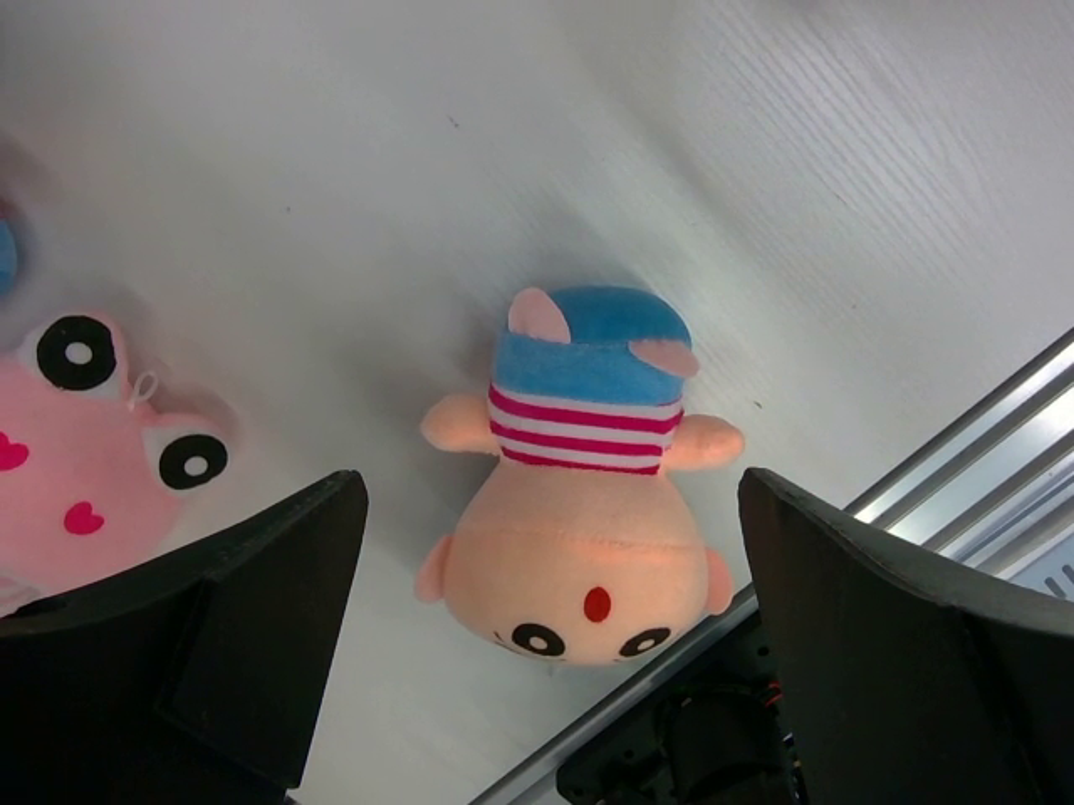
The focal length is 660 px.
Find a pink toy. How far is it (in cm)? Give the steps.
Position in the image: (576, 560)
Opposite edges: (574, 663), (587, 287)
Span in pixels = √((587 − 574)² + (663 − 287)²) = 376 px
Actual span ≈ 15.2 cm
Depth = focal length × actual span ÷ span in pixels = 660 × 15.2 ÷ 376 = 26.7 cm
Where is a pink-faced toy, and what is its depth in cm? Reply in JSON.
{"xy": [98, 470], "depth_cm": 27.1}
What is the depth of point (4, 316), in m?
0.312
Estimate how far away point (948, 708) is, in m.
0.070
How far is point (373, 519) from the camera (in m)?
0.343
